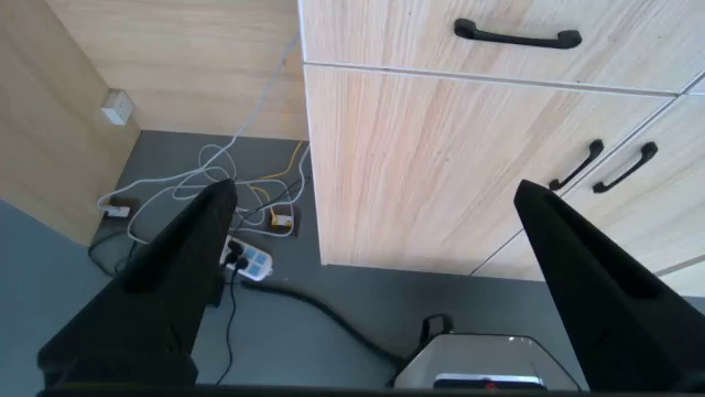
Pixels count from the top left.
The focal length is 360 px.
camera to the point at [654, 149] distance pls

0.512 m.

The point at [194, 162] — depth?

1.176 m.

Distance to the point at [208, 157] exceeds distance to the point at [475, 214] by how much?

0.466 m.

What's the spatial distance between the point at [105, 75] and the point at [367, 320]?

1.000 m.

